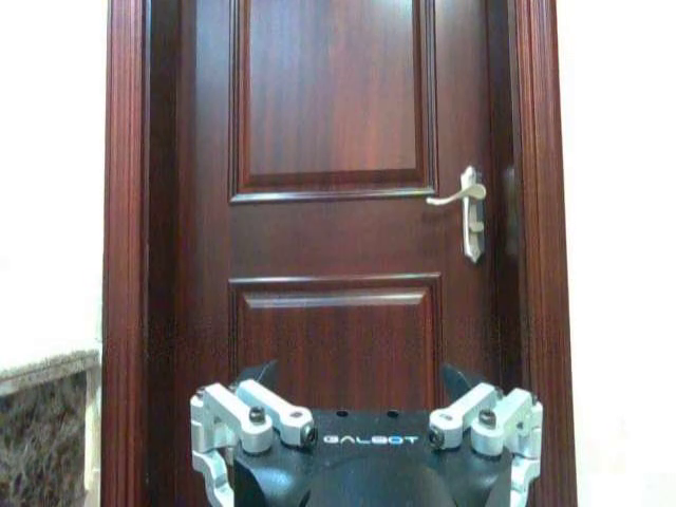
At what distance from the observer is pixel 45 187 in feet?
2.063

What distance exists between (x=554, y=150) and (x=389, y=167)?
29.6 centimetres

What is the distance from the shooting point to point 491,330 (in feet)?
2.229

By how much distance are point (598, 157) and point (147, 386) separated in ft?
2.818

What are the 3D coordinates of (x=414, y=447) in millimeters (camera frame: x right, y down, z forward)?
(23, 50, 117)

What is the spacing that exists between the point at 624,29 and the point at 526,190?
0.290 m

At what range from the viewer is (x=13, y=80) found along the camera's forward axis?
64.7 centimetres

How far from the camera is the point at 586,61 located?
613 millimetres

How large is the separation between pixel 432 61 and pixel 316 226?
1.178 feet

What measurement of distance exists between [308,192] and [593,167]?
1.726ft

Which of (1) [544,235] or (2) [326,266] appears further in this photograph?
(2) [326,266]

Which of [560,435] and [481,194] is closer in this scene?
[560,435]

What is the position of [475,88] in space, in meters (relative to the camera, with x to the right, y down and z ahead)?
(0.270, -0.263, 0.712)

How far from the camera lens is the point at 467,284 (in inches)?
27.17

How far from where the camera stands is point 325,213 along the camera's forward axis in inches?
27.84

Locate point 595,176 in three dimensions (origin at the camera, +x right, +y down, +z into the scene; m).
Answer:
(0.438, -0.104, 0.600)

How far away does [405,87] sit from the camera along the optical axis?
0.719m

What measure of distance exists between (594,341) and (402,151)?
1.415 ft

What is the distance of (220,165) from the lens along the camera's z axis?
0.717 metres

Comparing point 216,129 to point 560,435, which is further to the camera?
point 216,129

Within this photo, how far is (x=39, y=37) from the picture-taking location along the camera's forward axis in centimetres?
65.3
